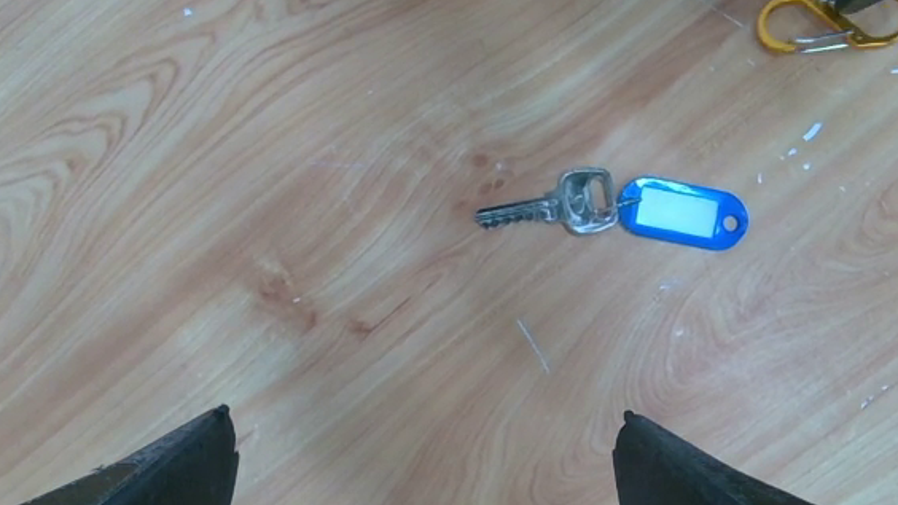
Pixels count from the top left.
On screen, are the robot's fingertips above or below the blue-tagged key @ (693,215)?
below
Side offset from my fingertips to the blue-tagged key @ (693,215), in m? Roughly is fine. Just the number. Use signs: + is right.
0.10
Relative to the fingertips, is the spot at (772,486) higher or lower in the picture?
lower
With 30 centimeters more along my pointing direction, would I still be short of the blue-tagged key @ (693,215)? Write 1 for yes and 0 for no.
0
